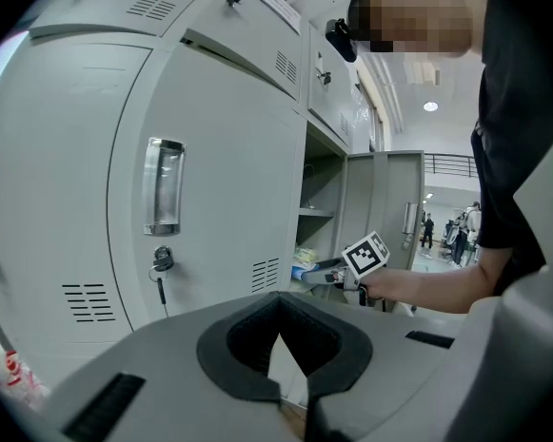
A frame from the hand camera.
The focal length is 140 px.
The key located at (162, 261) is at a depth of 124 millimeters.
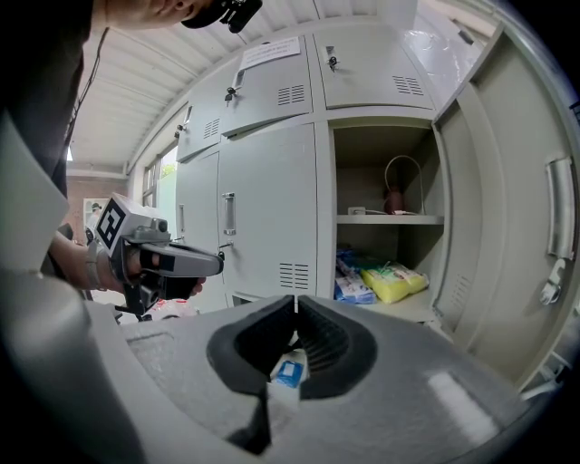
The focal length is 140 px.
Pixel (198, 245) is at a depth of 427 millimeters.
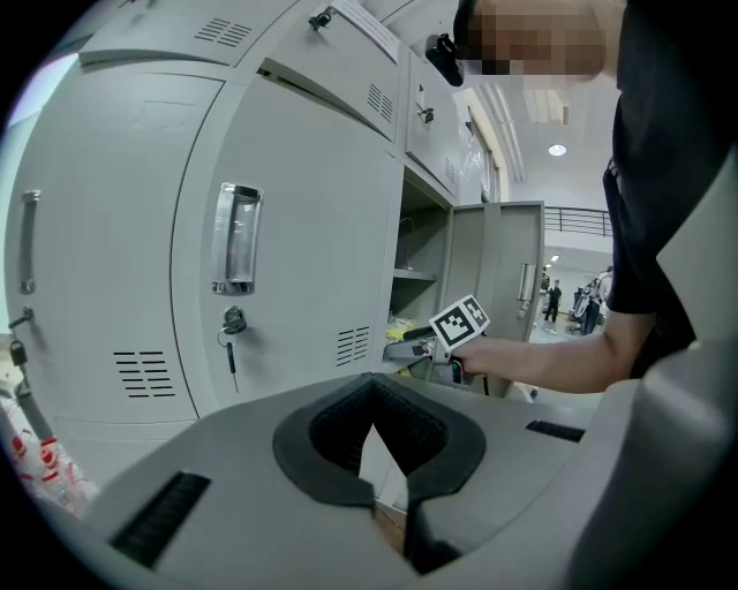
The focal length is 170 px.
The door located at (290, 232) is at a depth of 182 millimeters.
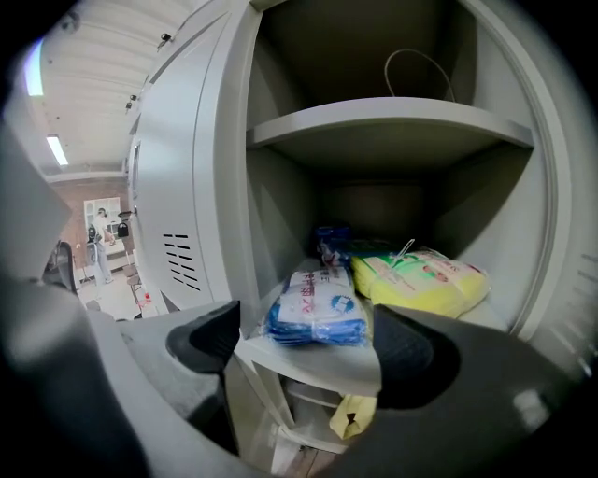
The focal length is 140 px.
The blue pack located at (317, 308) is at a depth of 122 millimeters.
